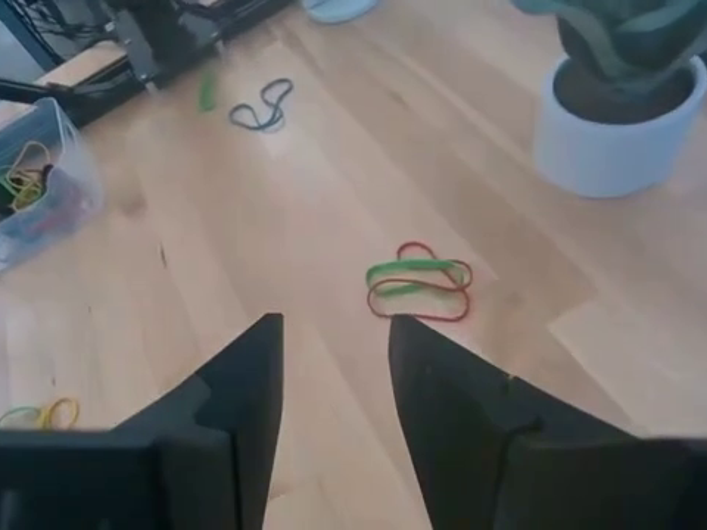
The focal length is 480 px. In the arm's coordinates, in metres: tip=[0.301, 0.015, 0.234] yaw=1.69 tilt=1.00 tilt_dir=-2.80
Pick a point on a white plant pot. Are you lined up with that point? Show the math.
White plant pot: at (606, 161)
Where the gripper would land if lowered straight down: (437, 502)
Offset right in the picture ≈ 0.156 m
Offset up in the picture ≈ 0.205 m
Picture right, in the arm's axes = (cos(yaw), sin(yaw)) = (cos(1.69), sin(1.69)) = (-0.119, 0.993)
Picture up, in the arm's axes = (-sin(yaw), cos(yaw)) = (-0.993, -0.119)
Move = offset right × picture right + offset up × picture up = 0.156 × (-0.119, 0.993) + 0.205 × (-0.993, -0.119) = (-0.222, 0.131) m
Target = tip + move = (0.301, 0.015) + (-0.222, 0.131) = (0.079, 0.146) m
Distance to move = √((-0.222)² + 0.131²) = 0.258 m
Lined up (within 0.02 m)? 0.258 ≥ 0.02, so no
